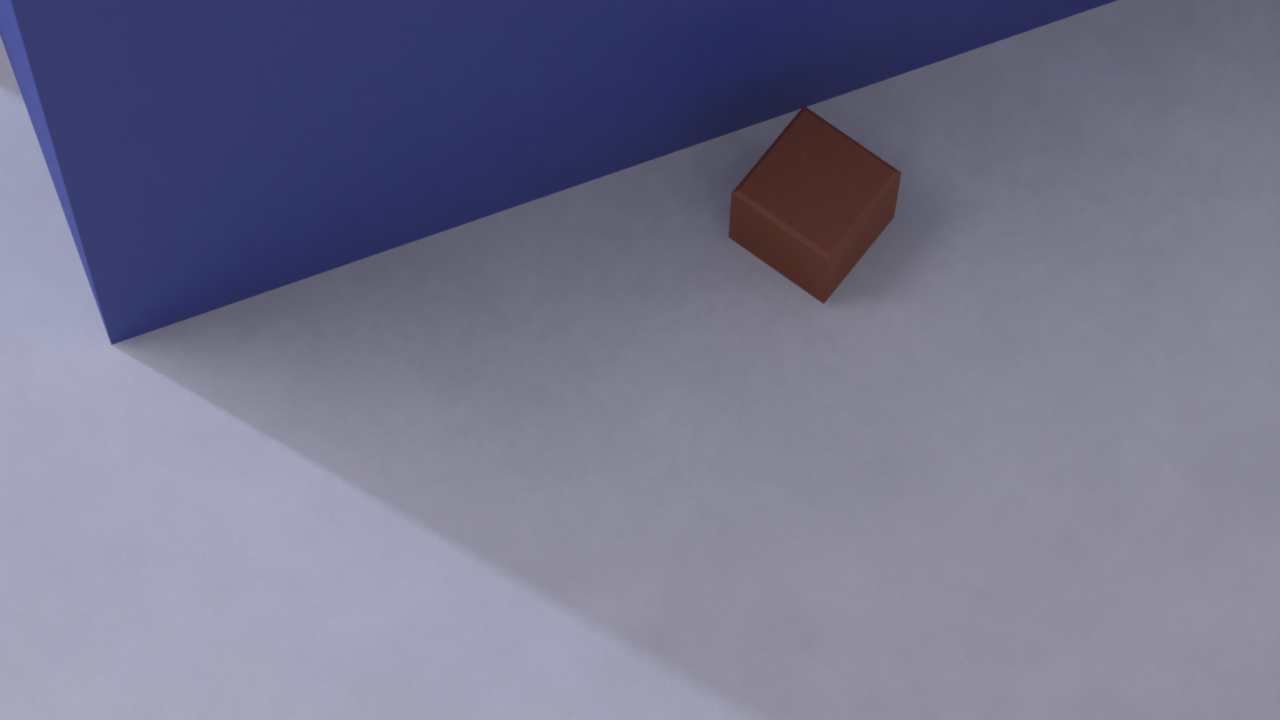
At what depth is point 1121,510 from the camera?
113.0 centimetres

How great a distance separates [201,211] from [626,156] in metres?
0.131

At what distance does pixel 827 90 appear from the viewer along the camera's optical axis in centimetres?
116.8

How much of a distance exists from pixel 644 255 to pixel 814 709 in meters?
0.137

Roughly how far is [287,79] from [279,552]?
0.149m

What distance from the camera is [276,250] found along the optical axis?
112.9cm

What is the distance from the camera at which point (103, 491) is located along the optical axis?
1.130 m

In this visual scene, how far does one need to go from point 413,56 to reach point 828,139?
0.136m

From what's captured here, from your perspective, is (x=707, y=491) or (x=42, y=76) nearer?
(x=42, y=76)

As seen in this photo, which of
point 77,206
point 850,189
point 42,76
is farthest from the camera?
point 850,189

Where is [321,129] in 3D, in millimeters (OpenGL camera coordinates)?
(-81, 59, -1071)

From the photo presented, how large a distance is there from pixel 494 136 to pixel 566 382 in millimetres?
74

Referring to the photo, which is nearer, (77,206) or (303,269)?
(77,206)

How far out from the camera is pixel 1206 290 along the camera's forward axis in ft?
3.786

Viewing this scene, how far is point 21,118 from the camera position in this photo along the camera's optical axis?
1170 mm

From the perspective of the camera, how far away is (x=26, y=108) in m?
1.171

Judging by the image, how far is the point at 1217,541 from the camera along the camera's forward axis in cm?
112.7

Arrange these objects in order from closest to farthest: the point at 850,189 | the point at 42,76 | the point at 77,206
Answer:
the point at 42,76 → the point at 77,206 → the point at 850,189

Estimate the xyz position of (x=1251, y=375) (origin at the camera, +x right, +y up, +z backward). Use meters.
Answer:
(0.167, -0.004, -1.145)

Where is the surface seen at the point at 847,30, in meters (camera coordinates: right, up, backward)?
(0.056, 0.089, -1.136)

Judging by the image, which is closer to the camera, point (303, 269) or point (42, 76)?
point (42, 76)

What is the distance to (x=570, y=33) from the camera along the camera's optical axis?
3.522ft

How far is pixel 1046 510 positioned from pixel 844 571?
5.7cm
